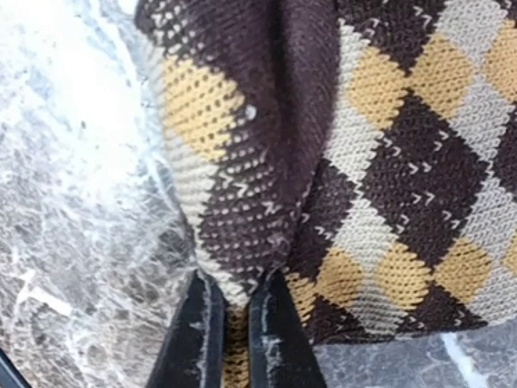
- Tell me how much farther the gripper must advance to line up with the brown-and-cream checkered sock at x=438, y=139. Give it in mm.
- Estimated 19 millimetres.
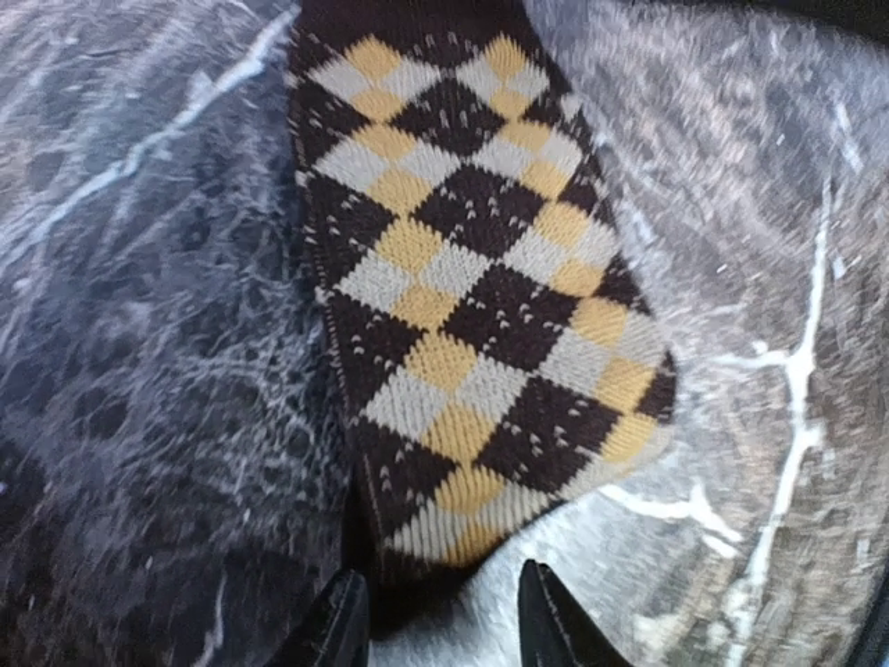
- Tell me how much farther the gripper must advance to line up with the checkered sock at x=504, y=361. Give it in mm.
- Estimated 31 millimetres.
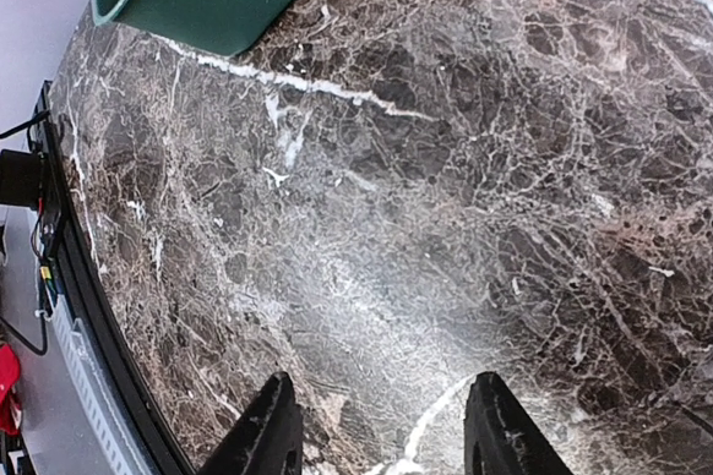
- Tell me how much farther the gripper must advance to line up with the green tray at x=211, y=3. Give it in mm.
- Estimated 151 millimetres.
